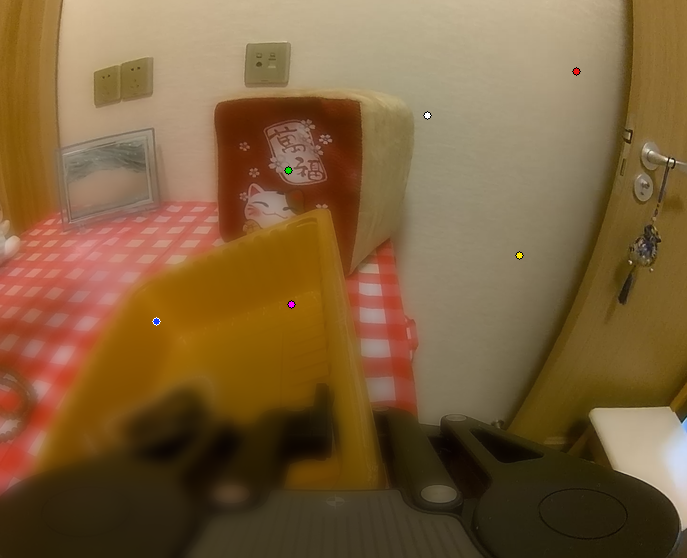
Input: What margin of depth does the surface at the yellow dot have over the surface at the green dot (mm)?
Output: 301 mm
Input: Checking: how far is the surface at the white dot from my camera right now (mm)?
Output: 605 mm
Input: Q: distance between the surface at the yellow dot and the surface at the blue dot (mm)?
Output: 721 mm
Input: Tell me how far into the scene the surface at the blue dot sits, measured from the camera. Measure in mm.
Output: 275 mm
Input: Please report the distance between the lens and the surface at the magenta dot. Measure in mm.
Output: 285 mm
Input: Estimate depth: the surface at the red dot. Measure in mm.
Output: 514 mm
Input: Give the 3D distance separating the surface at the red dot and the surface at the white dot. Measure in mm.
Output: 355 mm
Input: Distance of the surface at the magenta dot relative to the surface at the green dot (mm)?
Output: 209 mm
